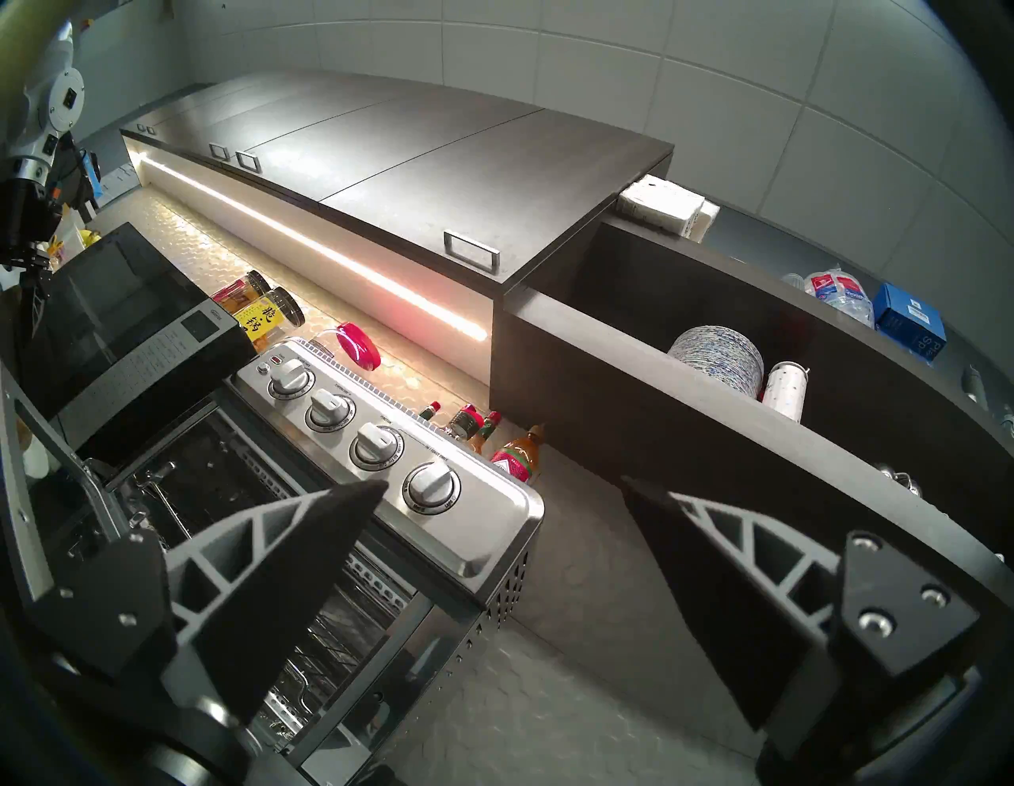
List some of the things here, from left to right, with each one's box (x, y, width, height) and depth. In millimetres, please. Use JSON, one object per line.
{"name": "pink lid", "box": [335, 322, 46, 49], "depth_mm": 799}
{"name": "sauce bottle", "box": [443, 403, 41, 38], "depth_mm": 590}
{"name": "sauce bottle", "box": [490, 425, 54, 58], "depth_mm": 590}
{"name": "white box", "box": [618, 175, 87, 62], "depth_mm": 821}
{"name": "patterned cylindrical container", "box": [668, 325, 96, 74], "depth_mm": 639}
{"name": "white can", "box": [762, 361, 46, 62], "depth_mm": 583}
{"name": "clear plastic bag", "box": [804, 268, 70, 60], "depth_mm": 755}

